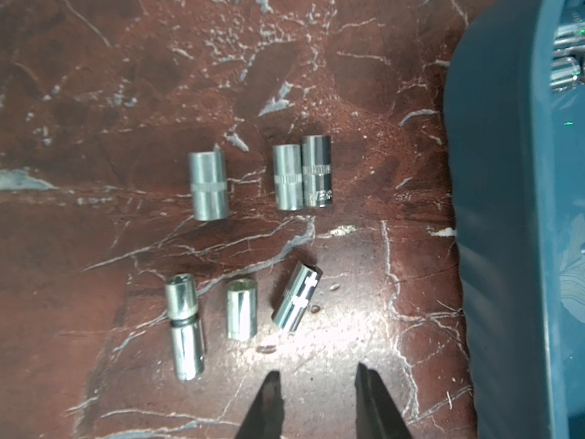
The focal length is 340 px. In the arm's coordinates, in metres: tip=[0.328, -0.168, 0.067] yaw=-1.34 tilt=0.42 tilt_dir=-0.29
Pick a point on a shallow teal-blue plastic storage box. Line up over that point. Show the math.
Shallow teal-blue plastic storage box: pixel (513, 206)
Going straight down, the gripper lands at: (299, 316)
Gap right in the picture: about 0.054 m
Gap up in the picture: about 0.047 m
Picture right, in the arm's axes = (cos(yaw), sin(yaw)) = (cos(-1.34), sin(-1.34)) = (0.229, -0.973)
Picture up, in the arm's axes = (-sin(yaw), cos(yaw)) = (0.973, 0.229)
Move = gap right * picture right + gap up * picture up = 0.054 * (0.229, -0.973) + 0.047 * (0.973, 0.229) = (0.058, -0.042) m
New position = tip + move = (0.328, -0.168) + (0.058, -0.042) = (0.386, -0.210) m
Length of the move = sqrt(0.058^2 + (-0.042)^2) = 0.072 m
Lined up already (within 0.02 m)? 0.072 >= 0.02, so no
